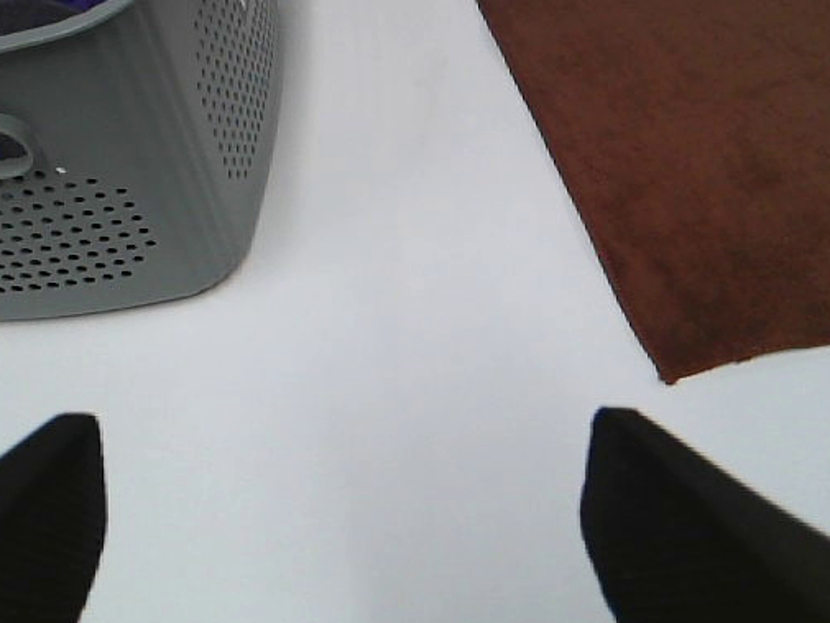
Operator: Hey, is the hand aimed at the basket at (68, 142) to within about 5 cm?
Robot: No
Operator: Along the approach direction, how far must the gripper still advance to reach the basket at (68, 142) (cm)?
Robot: Close to 26.4 cm.
